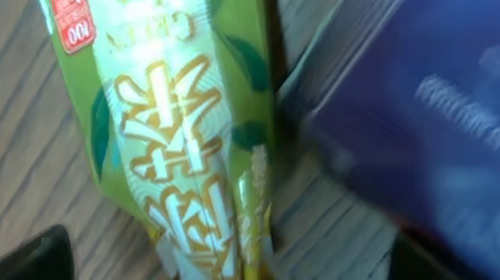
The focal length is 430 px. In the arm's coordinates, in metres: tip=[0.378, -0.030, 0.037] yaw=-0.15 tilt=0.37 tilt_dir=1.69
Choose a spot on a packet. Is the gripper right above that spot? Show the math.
Packet: pixel (166, 80)
Where the gripper would land: (227, 250)
Offset right in the picture ≈ -0.014 m
Offset up in the picture ≈ 0.037 m
Picture right, in the arm's axes = (cos(yaw), sin(yaw)) = (cos(-0.15), sin(-0.15)) = (0.989, -0.149)
Picture up, in the arm's axes = (-sin(yaw), cos(yaw)) = (0.149, 0.989)
Move = offset right × picture right + offset up × picture up = -0.014 × (0.989, -0.149) + 0.037 × (0.149, 0.989) = (-0.008, 0.039) m
New position = tip + move = (0.378, -0.030) + (-0.008, 0.039) = (0.370, 0.009) m
Distance to move = √((-0.008)² + 0.039²) = 0.040 m
Lined up (within 0.02 m)? 0.040 ≥ 0.02, so no
